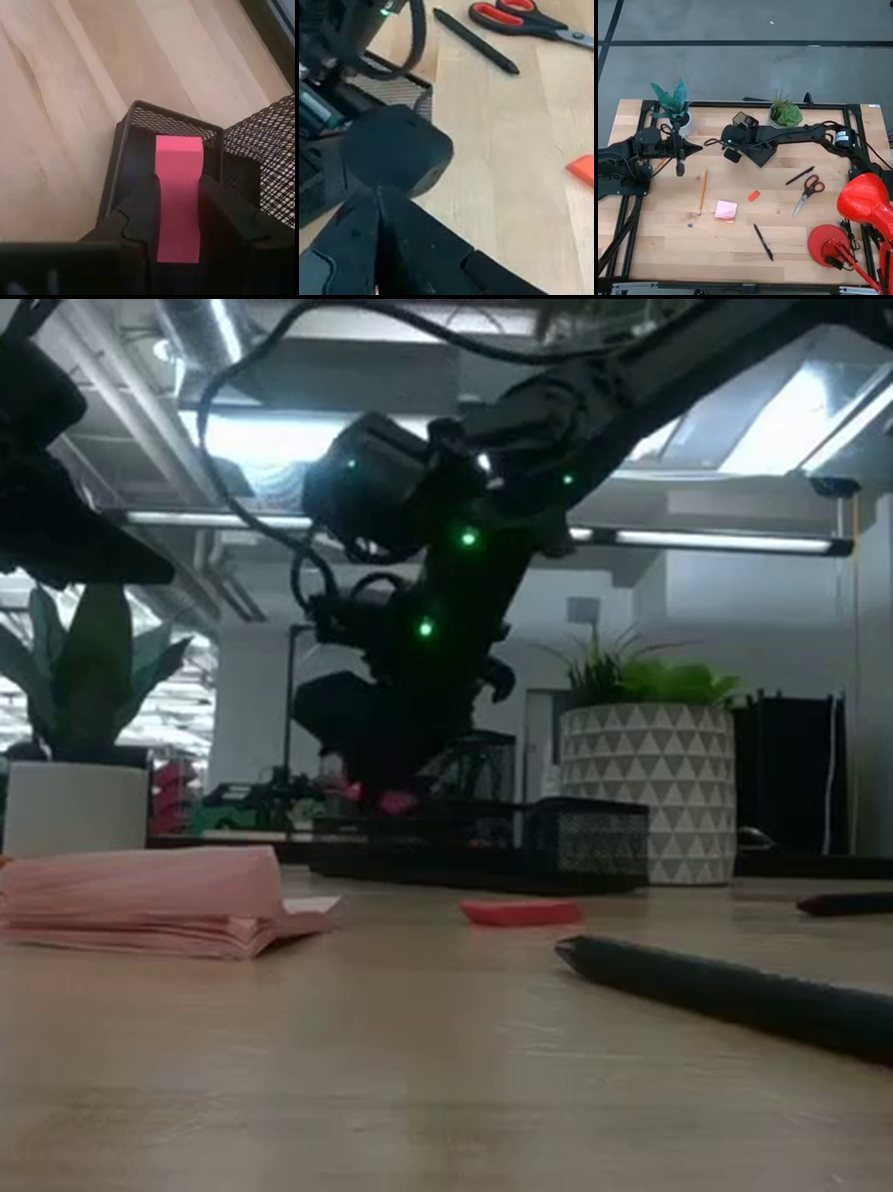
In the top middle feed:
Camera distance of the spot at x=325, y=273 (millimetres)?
66 millimetres.
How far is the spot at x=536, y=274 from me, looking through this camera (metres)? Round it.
0.30 metres.
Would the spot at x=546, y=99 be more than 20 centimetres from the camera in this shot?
Yes.
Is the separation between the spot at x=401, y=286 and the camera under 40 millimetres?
No.
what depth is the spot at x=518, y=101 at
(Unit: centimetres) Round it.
43 centimetres.
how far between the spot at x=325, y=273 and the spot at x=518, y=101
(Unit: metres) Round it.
0.38 metres.
